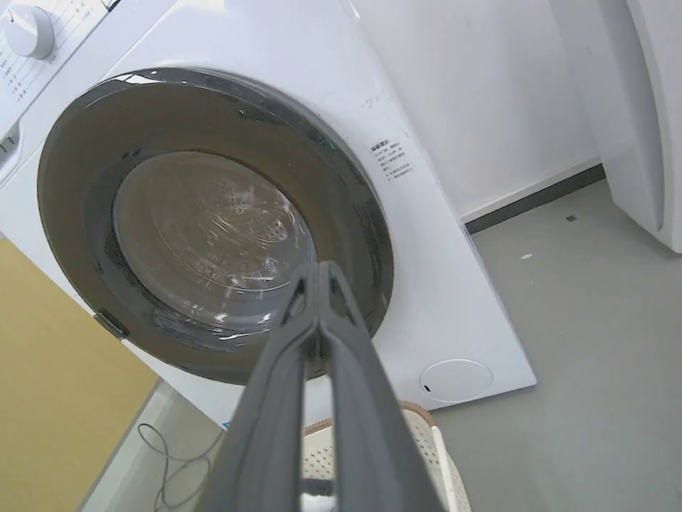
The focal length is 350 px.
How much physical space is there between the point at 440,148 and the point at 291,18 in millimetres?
623

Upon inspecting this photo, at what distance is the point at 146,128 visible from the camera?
37.4 centimetres

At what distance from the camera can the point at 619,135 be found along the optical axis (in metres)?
0.633

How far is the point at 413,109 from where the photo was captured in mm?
830

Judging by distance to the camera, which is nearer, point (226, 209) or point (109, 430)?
point (226, 209)

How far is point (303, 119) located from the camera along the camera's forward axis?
33.9cm

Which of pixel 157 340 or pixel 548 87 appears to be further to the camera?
pixel 548 87

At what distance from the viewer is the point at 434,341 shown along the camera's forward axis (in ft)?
1.782

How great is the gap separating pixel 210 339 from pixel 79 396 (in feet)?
2.455

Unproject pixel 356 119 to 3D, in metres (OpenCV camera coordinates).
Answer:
(0.017, -0.144, 0.371)

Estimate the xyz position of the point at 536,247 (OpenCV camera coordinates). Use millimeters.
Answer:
(456, -21, 849)

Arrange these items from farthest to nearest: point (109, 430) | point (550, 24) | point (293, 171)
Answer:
1. point (109, 430)
2. point (550, 24)
3. point (293, 171)

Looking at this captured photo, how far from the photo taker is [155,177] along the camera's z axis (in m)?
0.451

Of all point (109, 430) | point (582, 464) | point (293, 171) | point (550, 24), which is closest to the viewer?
point (293, 171)

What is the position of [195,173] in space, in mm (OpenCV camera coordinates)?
(-194, -111, 452)

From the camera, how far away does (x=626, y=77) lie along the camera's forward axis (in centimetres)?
52.7

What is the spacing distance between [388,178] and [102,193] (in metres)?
0.374

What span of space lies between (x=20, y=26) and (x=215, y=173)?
268 millimetres

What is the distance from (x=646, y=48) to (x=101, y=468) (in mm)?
1511

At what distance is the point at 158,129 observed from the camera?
1.227ft

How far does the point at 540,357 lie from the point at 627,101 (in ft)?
1.429

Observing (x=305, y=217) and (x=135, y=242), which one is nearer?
(x=305, y=217)

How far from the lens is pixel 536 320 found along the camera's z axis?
2.307 ft
